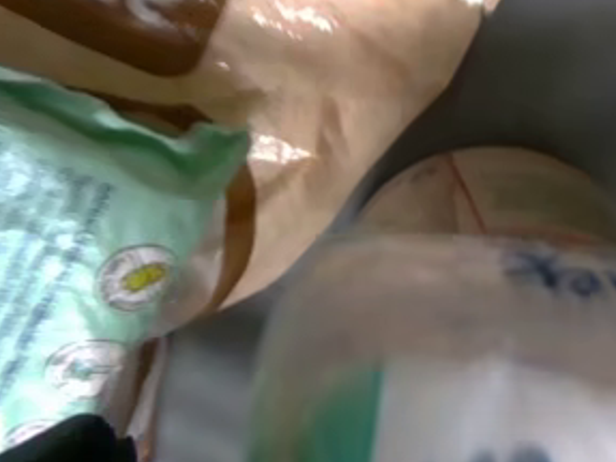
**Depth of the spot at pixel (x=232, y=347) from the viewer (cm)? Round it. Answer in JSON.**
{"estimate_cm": 18}

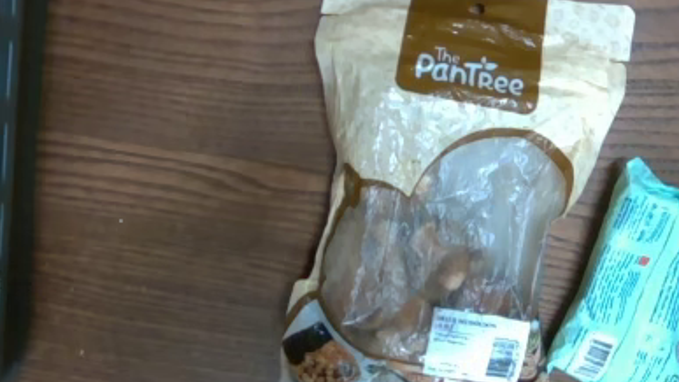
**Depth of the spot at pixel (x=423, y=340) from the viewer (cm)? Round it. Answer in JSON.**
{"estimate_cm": 28}

